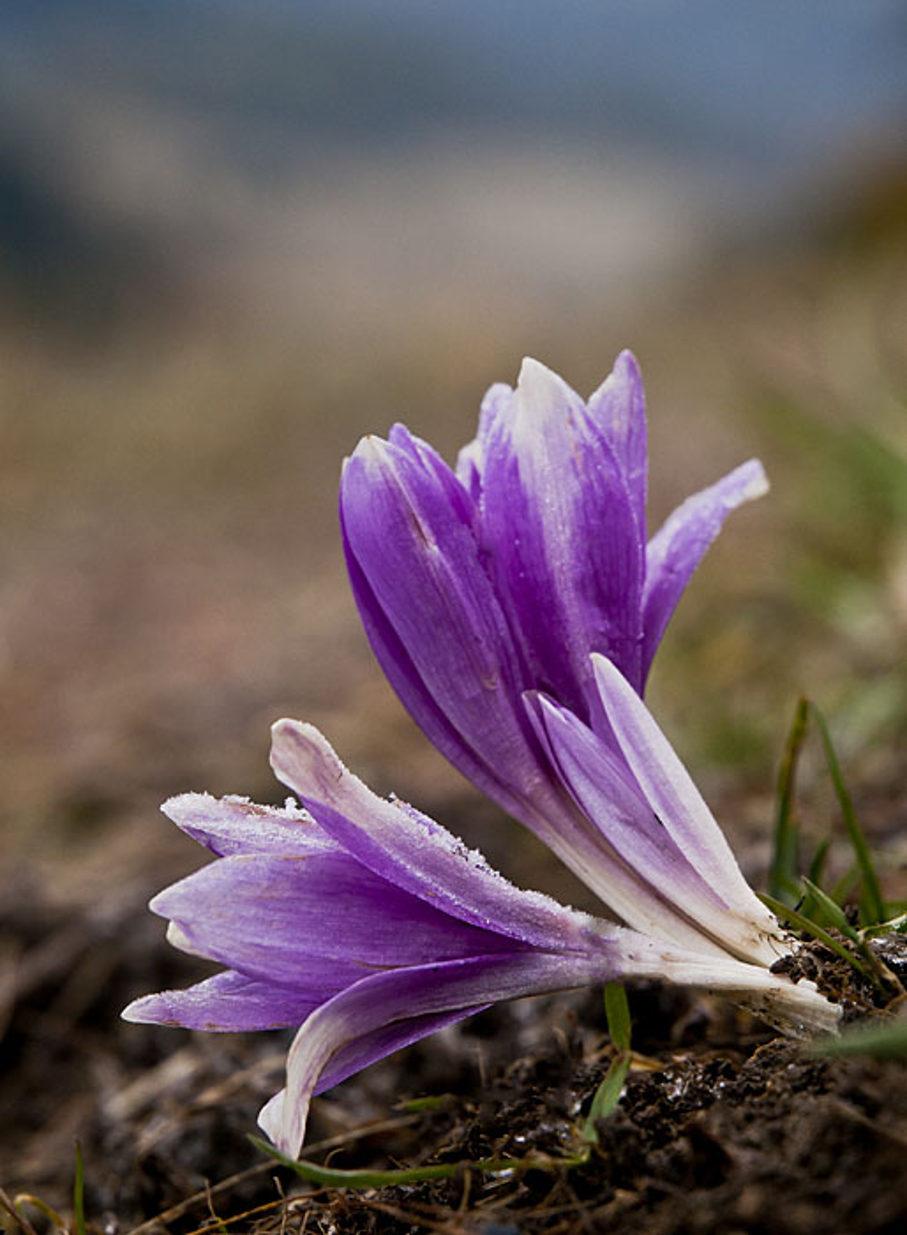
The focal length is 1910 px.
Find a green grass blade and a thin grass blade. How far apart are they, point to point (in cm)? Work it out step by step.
Green grass blade: pixel (408, 1172), depth: about 14.6 cm
Thin grass blade: pixel (853, 828), depth: about 18.2 cm
Difference across the image: about 4.7 cm
Depth difference = 18.2 - 14.6 = 3.6 cm
Straight-line distance = sqrt(difference across the image^2 + depth difference^2) = sqrt(4.7^2 + 3.6^2) = 5.9 cm
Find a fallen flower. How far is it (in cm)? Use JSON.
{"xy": [389, 930], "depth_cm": 15.0}
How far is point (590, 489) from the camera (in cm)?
15.8
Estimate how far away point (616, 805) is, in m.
0.15
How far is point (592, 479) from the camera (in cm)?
15.8
